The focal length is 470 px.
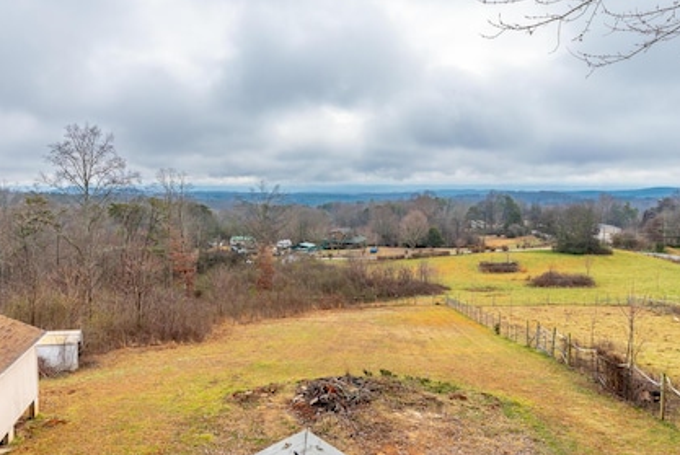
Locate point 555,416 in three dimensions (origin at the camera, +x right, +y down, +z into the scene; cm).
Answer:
(474, 425, 1115)

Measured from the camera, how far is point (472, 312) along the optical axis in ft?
91.8

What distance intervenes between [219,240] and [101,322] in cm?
1732

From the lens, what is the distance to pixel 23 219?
19.7 meters

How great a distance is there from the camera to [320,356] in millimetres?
16948

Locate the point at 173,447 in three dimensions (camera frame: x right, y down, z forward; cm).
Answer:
(-311, 409, 838)

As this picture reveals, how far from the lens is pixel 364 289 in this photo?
3430cm

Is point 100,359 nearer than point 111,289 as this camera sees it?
Yes

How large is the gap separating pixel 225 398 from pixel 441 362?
27.0 ft

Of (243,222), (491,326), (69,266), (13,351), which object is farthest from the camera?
(243,222)

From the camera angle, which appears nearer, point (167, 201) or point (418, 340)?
point (418, 340)

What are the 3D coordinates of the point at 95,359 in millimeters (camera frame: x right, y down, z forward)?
(-8438, 4555, 15216)

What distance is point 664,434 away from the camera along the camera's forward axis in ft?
35.1

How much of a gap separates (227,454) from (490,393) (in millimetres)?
7065

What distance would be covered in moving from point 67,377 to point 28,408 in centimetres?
428

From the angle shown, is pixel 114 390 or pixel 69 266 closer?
pixel 114 390

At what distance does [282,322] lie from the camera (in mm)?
24689

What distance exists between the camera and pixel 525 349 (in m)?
19.2

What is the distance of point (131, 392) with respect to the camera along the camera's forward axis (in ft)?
38.1

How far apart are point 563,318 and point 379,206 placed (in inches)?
1643

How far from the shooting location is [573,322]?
88.6 feet

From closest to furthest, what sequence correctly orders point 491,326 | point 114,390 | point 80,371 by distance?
point 114,390, point 80,371, point 491,326

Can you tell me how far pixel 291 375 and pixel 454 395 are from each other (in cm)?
468
